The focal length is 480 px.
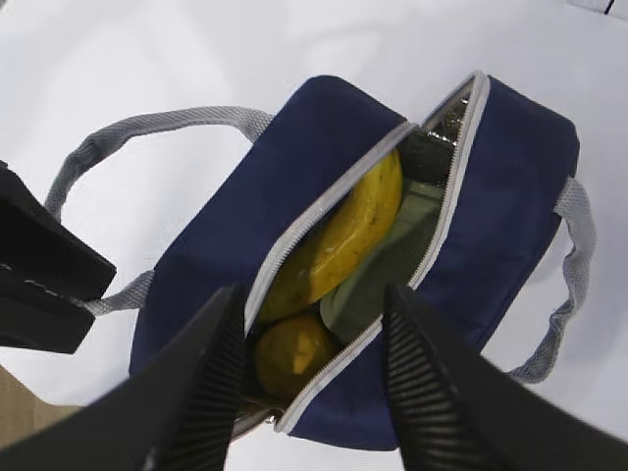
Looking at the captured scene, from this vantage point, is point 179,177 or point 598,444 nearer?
point 598,444

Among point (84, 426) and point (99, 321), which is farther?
point (99, 321)

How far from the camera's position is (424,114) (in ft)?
1.539

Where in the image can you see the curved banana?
(344, 236)

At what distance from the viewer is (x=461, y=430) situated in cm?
6.6

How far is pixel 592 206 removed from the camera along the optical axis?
41.1 centimetres

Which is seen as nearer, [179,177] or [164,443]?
[164,443]

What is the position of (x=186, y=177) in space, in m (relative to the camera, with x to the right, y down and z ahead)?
(-0.139, -0.044, 0.517)

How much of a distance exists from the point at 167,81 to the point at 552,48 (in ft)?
1.326

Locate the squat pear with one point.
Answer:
(288,351)

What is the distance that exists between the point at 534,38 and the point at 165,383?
0.488 m

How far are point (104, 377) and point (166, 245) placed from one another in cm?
14.1

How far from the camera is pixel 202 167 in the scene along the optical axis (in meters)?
0.516

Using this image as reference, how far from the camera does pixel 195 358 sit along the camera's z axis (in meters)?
0.084

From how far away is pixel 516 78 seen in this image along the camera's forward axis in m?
0.455

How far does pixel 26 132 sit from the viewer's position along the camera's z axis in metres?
0.586

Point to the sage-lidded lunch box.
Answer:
(388, 260)

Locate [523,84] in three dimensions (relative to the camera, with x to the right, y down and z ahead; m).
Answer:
(0.193, -0.124, 0.452)

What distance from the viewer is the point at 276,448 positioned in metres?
0.424

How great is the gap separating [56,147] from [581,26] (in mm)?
571
